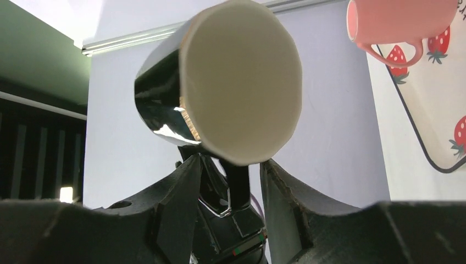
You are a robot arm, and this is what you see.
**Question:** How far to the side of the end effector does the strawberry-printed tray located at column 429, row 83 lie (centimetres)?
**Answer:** 28.8 to the right

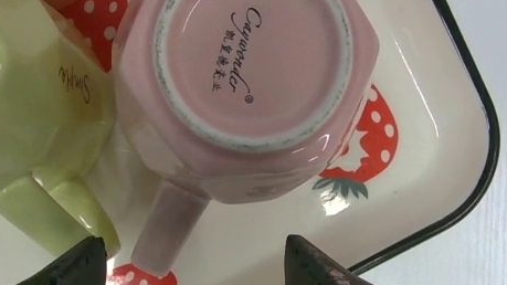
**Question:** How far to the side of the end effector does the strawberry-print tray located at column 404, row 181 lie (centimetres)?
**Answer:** 10.1 to the right

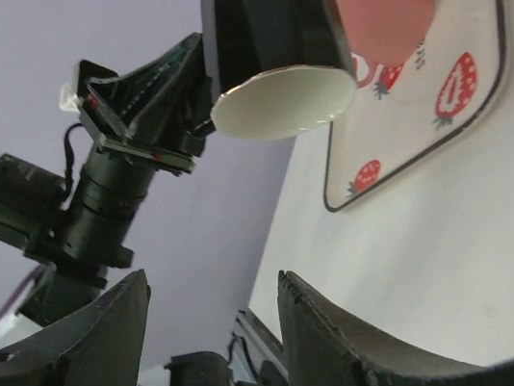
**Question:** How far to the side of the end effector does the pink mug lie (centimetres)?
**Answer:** 18.6 to the right

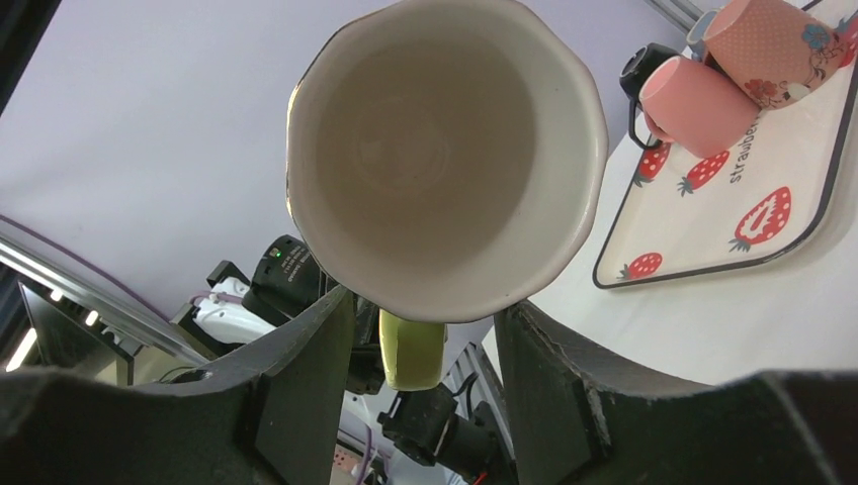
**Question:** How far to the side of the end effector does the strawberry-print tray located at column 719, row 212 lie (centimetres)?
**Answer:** 29.7 to the right

